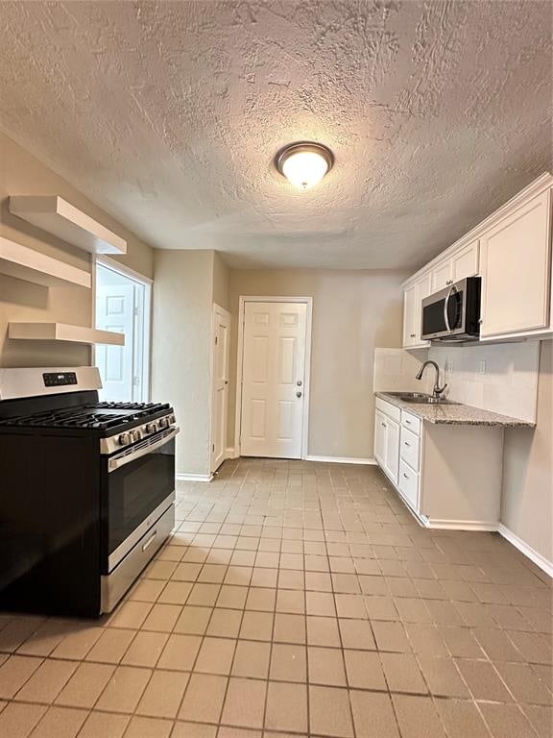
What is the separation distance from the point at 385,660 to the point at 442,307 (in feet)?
7.64

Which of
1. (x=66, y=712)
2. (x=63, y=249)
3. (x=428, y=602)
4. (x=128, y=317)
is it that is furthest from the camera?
(x=128, y=317)

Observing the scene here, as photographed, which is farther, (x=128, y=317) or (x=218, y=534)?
(x=128, y=317)

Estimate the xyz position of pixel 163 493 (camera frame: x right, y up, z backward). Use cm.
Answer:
(-74, -82, -239)

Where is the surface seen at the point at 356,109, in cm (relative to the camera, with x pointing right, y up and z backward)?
(35, 113, -158)

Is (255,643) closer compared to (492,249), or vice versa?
(255,643)

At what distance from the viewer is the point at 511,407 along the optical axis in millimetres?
2660

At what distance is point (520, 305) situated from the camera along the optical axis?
6.82 ft

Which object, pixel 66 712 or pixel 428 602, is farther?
pixel 428 602

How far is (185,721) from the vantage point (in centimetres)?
127

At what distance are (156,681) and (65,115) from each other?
7.96 ft

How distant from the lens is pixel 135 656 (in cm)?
154

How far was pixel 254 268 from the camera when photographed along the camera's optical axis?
4.45 metres

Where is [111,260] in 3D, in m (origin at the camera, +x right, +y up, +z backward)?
(-1.31, 0.86, -2.90)

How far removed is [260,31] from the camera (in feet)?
3.96

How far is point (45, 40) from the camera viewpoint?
4.17ft

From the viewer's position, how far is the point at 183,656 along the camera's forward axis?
5.05ft

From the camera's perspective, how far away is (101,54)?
4.33ft

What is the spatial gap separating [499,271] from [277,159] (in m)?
1.53

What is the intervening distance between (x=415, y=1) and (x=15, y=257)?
6.09 feet

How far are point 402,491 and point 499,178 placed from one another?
245cm

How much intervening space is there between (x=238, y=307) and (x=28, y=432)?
3.07 m

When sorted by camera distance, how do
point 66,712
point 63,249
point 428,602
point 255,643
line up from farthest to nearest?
1. point 63,249
2. point 428,602
3. point 255,643
4. point 66,712
